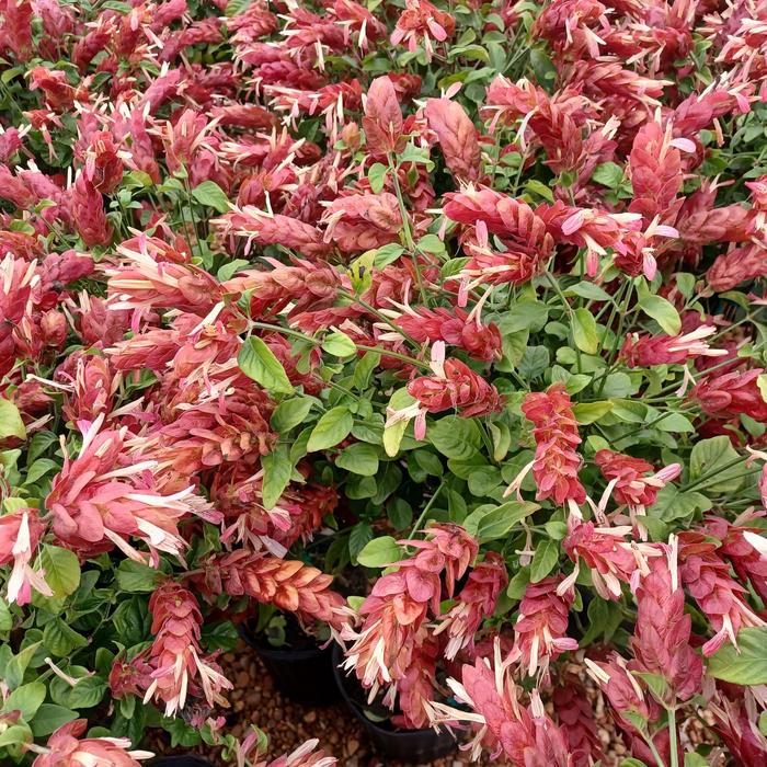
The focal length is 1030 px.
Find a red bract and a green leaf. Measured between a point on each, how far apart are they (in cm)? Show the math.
Red bract: pixel (407, 617), depth ≈ 75.6 cm
Green leaf: pixel (498, 519), depth ≈ 80.7 cm
Offset across the image ≈ 9.7 cm
Depth offset = 80.7 - 75.6 = 5.1 cm
Distance = √(offset across the image² + depth offset²) = √(9.7² + 5.1²) = 11.0 cm
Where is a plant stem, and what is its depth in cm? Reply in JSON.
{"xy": [320, 342], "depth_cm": 80.7}
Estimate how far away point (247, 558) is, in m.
0.872
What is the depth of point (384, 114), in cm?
90.3
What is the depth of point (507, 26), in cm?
119.4
